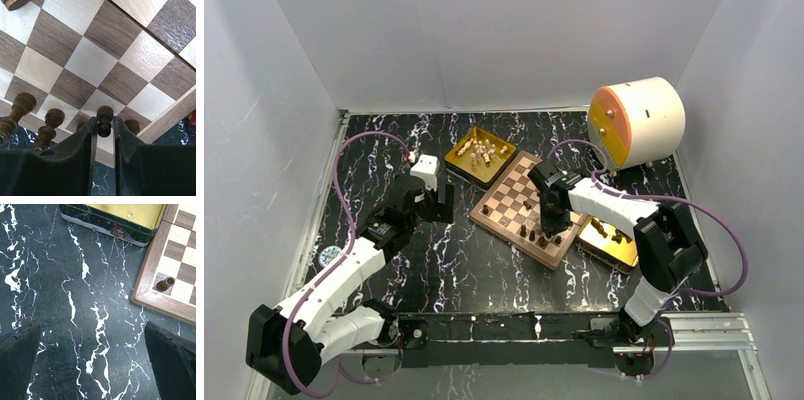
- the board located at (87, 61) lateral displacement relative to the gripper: Left: 11 millimeters.
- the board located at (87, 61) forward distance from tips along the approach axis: 25 millimeters.
